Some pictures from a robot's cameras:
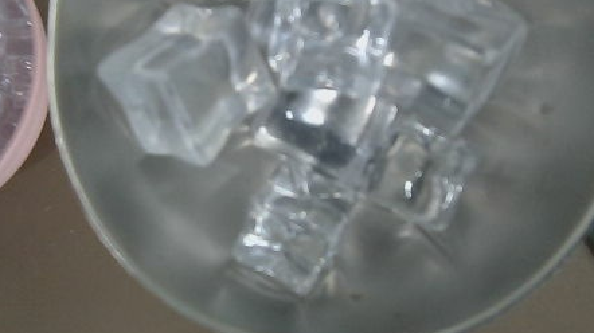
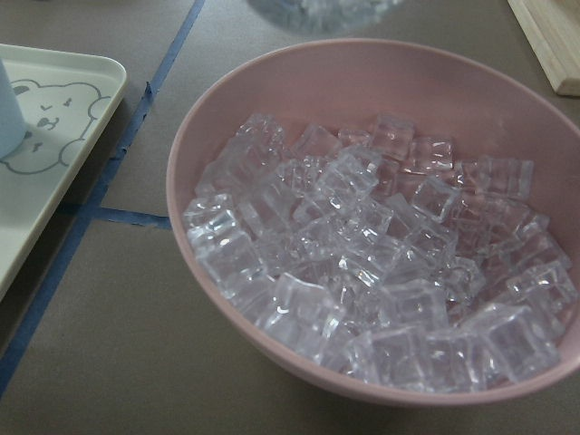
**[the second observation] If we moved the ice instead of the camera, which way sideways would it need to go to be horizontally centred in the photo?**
left

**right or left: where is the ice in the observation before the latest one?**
left

